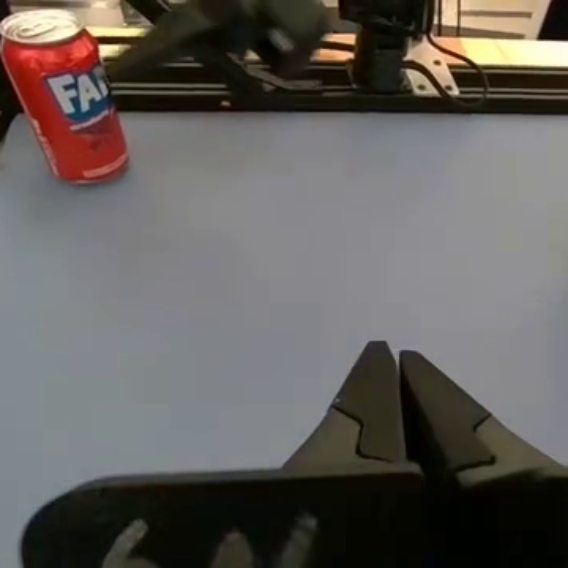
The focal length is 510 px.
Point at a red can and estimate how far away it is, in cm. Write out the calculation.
Location: (49, 48)
Endpoints: (22, 107), (106, 83)
Apparent size = sqrt((106 - 22)^2 + (107 - 83)^2) = 87 px
True size ≈ 6.3 cm
Distance from the camera = focal length * true size / apparent size = 510 * 6.3 / 87 = 36.9 cm
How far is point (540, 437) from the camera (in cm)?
33.4
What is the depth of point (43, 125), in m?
0.393
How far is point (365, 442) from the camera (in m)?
0.066
